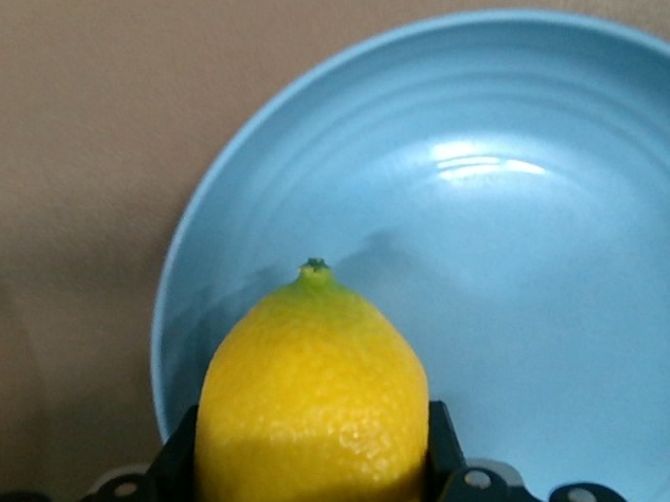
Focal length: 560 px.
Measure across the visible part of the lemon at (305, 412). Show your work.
Actual size ~ 5.1 cm
Endpoints: (199, 412), (427, 412)
Apparent size = 427 - 199 = 228 px
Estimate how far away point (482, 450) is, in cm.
17.2
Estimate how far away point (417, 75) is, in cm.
15.4
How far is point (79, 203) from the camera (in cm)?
17.3
